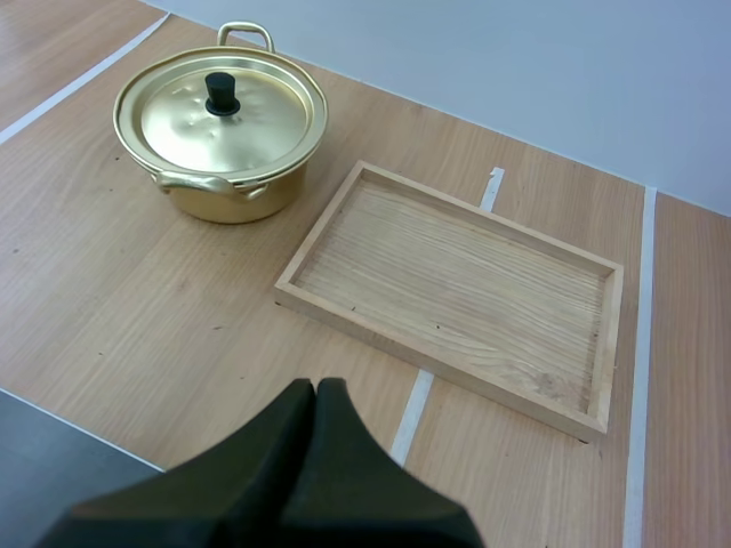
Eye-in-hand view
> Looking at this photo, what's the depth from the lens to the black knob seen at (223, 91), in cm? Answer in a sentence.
Looking through the camera, the black knob seen at (223, 91) is about 33.9 centimetres away.
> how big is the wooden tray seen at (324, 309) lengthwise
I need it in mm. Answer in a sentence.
The maximum extent of the wooden tray seen at (324, 309) is roughly 260 millimetres.
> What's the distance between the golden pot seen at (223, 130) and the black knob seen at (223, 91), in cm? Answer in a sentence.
The distance separating the golden pot seen at (223, 130) and the black knob seen at (223, 91) is roughly 2.9 centimetres.
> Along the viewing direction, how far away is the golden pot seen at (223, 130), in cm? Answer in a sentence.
In camera coordinates, the golden pot seen at (223, 130) has a depth of 34.6 centimetres.
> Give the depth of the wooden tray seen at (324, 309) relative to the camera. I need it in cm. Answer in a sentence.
The range from the camera to the wooden tray seen at (324, 309) is 33.2 centimetres.
